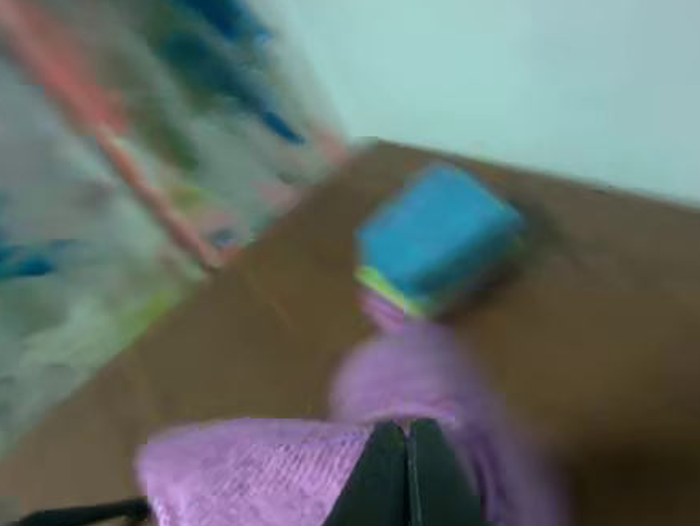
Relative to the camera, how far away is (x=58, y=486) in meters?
0.693

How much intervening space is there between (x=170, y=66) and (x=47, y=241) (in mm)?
392

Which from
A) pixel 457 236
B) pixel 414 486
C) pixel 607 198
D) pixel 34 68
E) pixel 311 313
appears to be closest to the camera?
pixel 414 486

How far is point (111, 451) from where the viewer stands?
69.1cm

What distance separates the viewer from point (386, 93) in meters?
0.850

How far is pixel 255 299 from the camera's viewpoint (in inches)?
30.82

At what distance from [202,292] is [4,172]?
1.328ft

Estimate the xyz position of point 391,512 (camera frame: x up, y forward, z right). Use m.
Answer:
(-0.031, 0.063, 0.005)

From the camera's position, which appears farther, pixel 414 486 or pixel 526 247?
pixel 526 247

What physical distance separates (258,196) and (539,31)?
2.370 feet

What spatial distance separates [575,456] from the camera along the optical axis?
391 millimetres

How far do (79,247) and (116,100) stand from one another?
0.285 m

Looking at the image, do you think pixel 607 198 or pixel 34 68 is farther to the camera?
pixel 34 68

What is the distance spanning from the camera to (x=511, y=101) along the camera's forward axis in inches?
24.83

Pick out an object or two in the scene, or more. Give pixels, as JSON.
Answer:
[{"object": "cloth", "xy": [260, 480]}]

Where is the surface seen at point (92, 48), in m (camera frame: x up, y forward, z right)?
(0.358, 0.912, -0.428)

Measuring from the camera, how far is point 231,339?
0.741 meters

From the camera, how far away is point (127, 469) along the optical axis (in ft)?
2.133
